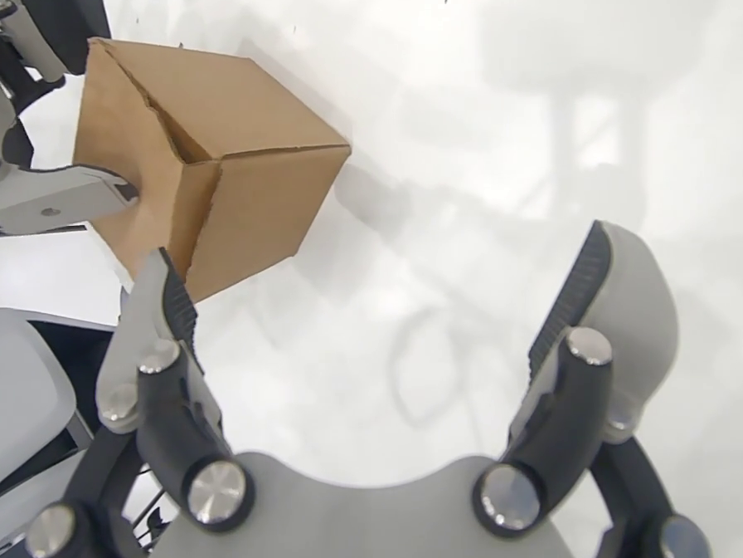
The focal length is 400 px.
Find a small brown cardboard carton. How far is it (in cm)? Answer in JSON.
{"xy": [232, 165], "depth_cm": 13.4}
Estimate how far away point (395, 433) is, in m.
0.217
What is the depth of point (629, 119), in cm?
13.3
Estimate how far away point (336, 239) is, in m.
0.205
